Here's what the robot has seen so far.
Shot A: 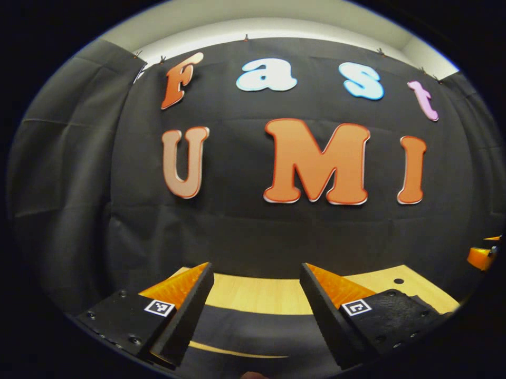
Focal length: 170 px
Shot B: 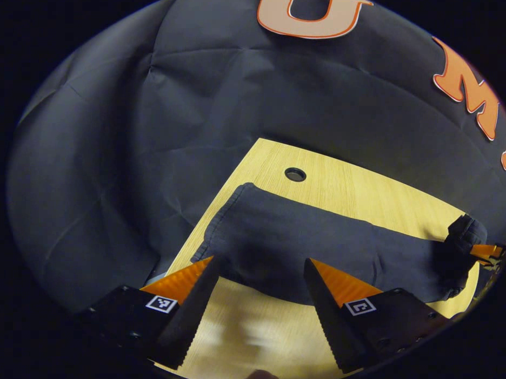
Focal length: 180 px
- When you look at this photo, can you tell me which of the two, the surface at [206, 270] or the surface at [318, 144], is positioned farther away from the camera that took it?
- the surface at [318, 144]
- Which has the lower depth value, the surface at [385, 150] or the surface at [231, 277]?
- the surface at [231, 277]
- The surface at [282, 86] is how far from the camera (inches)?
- ~11.3 inches
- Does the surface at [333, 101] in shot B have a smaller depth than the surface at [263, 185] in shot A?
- yep
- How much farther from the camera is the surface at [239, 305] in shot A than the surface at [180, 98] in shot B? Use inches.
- 4.7 inches
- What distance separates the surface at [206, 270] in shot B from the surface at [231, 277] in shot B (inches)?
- ~3.2 inches
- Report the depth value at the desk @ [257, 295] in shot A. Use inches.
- ~21.0 inches
